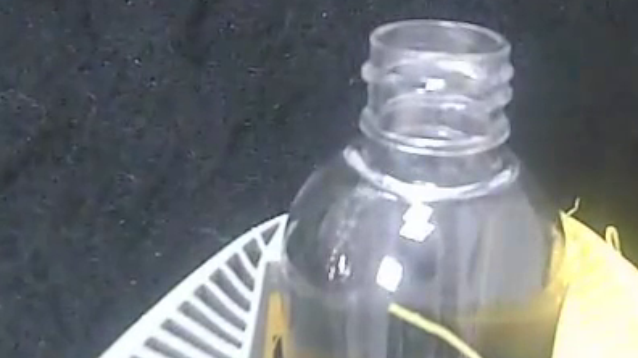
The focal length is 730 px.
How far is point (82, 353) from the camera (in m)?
0.162
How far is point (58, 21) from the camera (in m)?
0.180
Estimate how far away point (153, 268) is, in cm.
16.8
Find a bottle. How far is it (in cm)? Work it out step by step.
Pixel: (422, 220)
Edge pixels: (282, 275), (555, 275)
Size in pixels = 555 - 282 = 273 px
True size ~ 4.0 cm
Distance from the camera = focal length * true size / size in pixels = 730 * 4.0 / 273 = 10.7 cm
